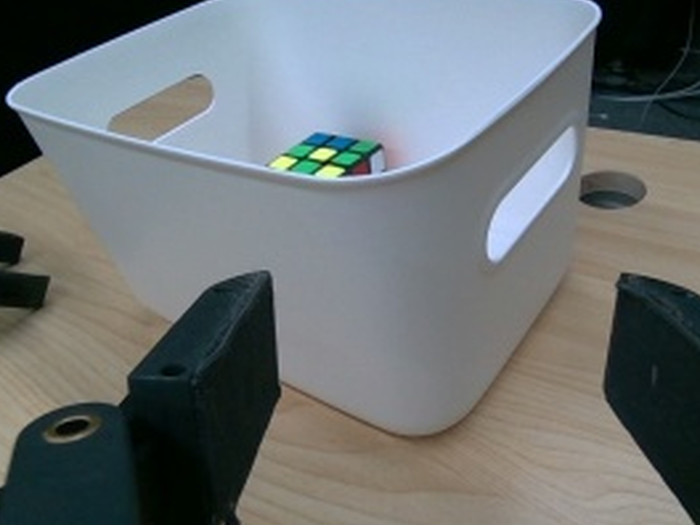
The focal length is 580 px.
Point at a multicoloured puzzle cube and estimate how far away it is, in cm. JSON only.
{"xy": [330, 155], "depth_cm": 37.0}
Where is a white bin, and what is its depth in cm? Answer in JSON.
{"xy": [414, 255], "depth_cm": 18.9}
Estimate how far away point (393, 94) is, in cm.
36.2
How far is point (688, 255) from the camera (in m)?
0.343
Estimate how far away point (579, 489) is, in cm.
24.5
